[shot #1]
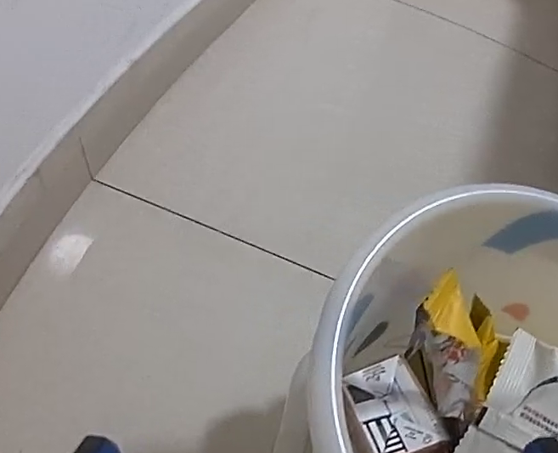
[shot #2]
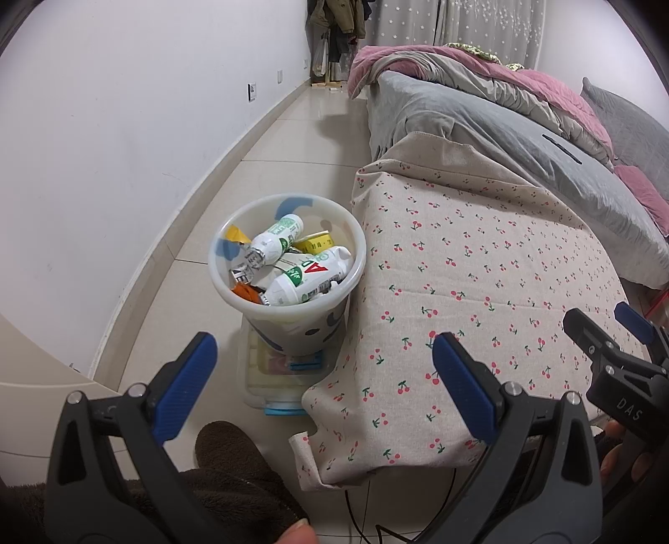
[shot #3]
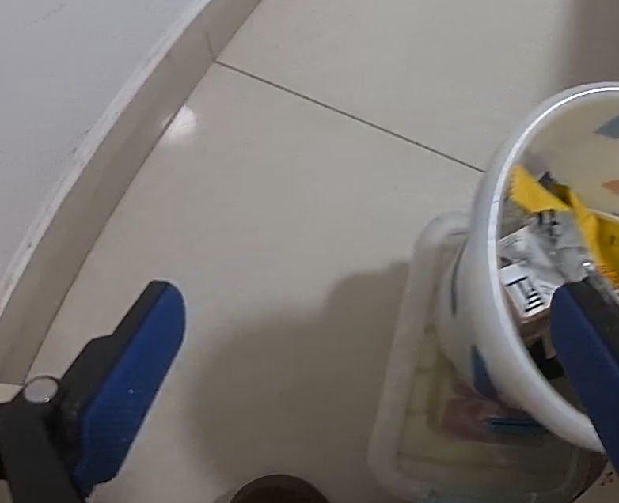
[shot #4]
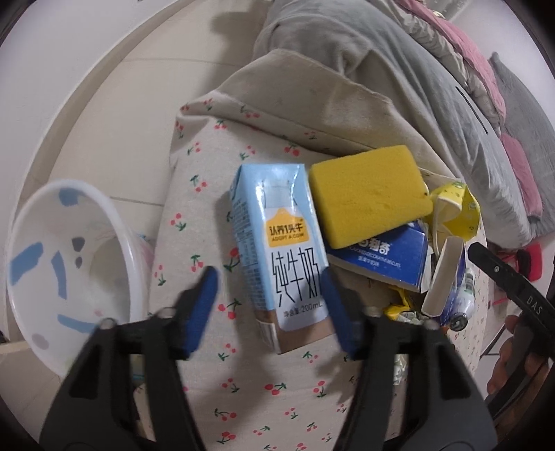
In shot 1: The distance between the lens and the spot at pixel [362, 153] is 64.4 centimeters.
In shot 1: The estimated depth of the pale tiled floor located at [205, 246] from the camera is 55.1 centimeters.
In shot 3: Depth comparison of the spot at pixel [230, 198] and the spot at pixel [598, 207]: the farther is the spot at pixel [230, 198].
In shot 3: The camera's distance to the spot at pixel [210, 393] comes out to 47.0 centimeters.
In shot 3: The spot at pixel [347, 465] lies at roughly 44.8 centimeters from the camera.
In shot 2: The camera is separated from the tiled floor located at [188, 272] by 63.8 centimeters.
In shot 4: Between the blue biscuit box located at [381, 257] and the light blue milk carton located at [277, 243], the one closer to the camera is the light blue milk carton.
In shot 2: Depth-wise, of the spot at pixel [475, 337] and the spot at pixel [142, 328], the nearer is the spot at pixel [475, 337].
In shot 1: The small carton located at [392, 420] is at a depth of 20.1 centimeters.
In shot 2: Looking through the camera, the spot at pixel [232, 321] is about 55.7 centimeters away.
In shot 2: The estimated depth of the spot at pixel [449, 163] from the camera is 34.0 centimeters.
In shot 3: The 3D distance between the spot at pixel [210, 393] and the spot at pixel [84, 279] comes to 18.5 centimeters.
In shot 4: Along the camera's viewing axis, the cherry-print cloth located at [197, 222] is 14.5 centimeters out.
